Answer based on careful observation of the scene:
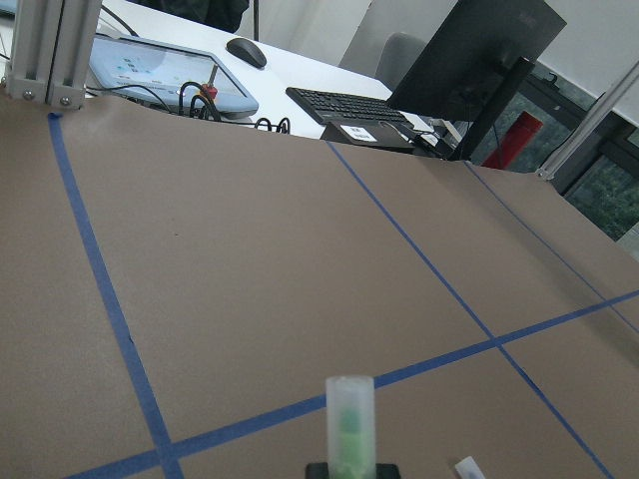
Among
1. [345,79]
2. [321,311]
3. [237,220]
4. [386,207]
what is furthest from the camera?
[345,79]

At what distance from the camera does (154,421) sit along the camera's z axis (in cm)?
28.4

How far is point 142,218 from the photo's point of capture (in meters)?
0.411

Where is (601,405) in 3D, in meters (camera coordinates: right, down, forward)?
(0.332, 0.194, 0.543)

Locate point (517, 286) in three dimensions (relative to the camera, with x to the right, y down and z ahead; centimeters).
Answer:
(29.0, 6.7, 67.8)

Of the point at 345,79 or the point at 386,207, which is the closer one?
the point at 386,207

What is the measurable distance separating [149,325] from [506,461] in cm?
32.0

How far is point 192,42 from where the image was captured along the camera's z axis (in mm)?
1085

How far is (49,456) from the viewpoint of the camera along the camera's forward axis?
0.244 metres

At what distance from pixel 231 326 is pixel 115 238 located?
0.397 feet

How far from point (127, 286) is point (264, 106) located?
72.6 cm

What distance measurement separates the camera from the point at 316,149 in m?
0.698

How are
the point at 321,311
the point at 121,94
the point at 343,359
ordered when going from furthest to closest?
the point at 121,94 > the point at 321,311 > the point at 343,359

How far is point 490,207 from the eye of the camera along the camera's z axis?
2.894 ft

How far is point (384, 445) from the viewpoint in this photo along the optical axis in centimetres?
35.3

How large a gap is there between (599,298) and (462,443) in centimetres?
54.9

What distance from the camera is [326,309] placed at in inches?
17.25

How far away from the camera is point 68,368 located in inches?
11.15

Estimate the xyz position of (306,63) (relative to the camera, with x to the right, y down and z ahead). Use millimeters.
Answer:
(-41, -535, 1391)

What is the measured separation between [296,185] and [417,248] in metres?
0.182

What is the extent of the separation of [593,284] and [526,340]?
352 millimetres

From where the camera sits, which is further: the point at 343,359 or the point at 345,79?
the point at 345,79

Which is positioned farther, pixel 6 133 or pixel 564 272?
pixel 564 272
